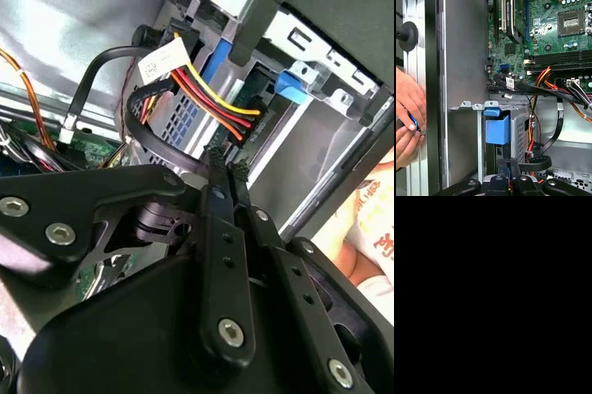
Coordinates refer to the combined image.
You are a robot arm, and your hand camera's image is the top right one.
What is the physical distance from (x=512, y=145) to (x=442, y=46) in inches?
5.63

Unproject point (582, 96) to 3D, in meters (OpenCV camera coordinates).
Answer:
(0.117, -0.002, 0.211)

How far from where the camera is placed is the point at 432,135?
196 mm

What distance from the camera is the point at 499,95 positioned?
1.106 feet

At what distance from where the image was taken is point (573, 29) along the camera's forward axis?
26.7 cm

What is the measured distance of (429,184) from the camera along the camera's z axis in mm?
199

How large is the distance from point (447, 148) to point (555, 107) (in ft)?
0.667

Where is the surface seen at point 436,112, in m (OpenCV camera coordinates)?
(-0.068, 0.017, 0.193)

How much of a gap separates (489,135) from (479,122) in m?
0.020

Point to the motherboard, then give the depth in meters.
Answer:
[563,41], 0.275 meters

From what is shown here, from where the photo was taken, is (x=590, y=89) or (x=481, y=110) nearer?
(x=481, y=110)

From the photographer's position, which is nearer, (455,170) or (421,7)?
(455,170)

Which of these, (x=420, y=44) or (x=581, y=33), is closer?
(x=581, y=33)

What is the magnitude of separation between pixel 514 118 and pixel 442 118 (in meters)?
0.087

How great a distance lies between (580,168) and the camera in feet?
0.920

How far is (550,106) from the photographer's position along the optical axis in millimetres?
301

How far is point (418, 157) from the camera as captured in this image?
0.459 meters

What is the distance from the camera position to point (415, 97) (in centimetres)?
41.0

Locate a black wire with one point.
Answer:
(535, 163)
